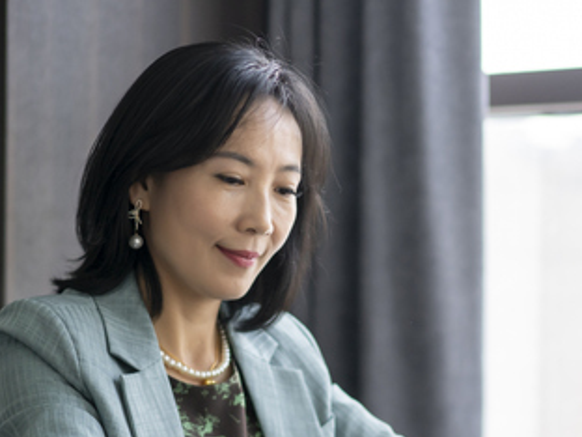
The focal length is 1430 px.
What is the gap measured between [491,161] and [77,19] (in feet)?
3.07

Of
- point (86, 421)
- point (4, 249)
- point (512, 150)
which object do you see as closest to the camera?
point (86, 421)

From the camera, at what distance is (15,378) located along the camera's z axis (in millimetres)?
1500

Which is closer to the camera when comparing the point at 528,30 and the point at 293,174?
the point at 293,174

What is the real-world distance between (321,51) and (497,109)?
369 mm

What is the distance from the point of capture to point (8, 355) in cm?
153

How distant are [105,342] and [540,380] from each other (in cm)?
152

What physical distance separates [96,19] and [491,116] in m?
0.83

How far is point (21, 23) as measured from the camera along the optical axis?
98.6 inches

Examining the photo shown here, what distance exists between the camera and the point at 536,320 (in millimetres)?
2923

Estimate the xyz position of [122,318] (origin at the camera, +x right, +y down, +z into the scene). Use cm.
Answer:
(-19, 11, 164)

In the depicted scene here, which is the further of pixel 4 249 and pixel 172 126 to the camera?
pixel 4 249

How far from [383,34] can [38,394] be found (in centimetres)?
147

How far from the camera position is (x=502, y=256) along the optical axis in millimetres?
2994

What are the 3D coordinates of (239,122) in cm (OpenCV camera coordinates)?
(-6, -12, 176)

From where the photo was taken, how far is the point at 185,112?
175 cm

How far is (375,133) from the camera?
2.75 metres

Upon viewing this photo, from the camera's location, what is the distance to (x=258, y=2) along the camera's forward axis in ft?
9.73

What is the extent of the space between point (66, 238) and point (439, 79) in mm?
759

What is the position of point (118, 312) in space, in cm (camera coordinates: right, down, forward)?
(-20, 11, 165)

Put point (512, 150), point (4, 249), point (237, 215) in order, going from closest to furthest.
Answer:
point (237, 215)
point (4, 249)
point (512, 150)

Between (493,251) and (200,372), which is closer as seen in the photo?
(200,372)

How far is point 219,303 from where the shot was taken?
185cm
